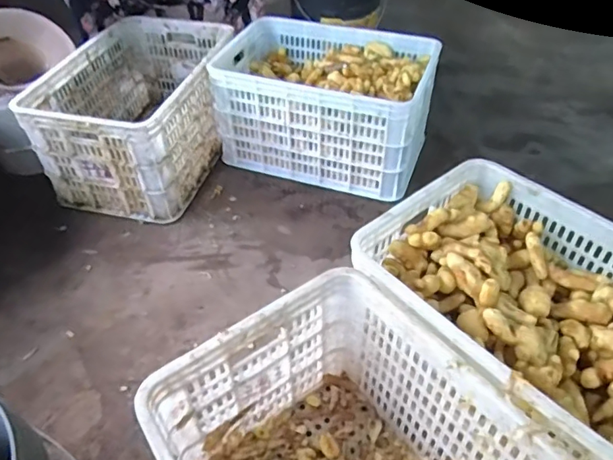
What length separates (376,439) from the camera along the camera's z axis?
33.29 inches

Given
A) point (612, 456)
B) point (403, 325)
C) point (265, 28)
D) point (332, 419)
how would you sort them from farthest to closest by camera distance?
point (265, 28) > point (332, 419) > point (403, 325) > point (612, 456)

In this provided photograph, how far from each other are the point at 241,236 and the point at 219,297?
18.6cm

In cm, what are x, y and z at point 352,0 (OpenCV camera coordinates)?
(14.7, -72.3, 159.1)

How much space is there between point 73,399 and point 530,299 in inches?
32.42

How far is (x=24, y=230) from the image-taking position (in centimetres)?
126.4

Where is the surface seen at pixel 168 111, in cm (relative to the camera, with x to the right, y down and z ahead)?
(-31.3, -26.8, 114.1)

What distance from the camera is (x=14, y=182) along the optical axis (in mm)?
1396

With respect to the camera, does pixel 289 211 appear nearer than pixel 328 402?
No

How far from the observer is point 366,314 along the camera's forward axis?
0.768 meters

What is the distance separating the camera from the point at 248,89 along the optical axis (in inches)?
49.21

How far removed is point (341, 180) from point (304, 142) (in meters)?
0.141

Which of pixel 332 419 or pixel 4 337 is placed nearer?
pixel 332 419

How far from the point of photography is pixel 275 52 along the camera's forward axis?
151.7 centimetres

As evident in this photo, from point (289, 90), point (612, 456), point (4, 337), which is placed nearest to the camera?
point (612, 456)

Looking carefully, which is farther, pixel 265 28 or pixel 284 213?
pixel 265 28

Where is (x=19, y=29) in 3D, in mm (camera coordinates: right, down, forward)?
(-774, -539, 1358)

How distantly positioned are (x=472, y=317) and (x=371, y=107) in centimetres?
58.3

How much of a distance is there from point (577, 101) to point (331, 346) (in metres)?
1.403

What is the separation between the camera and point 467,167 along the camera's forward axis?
948 mm

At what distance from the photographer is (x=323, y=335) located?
82.8 cm

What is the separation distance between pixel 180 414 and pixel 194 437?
84mm

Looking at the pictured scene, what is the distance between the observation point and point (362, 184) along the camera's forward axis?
51.59 inches
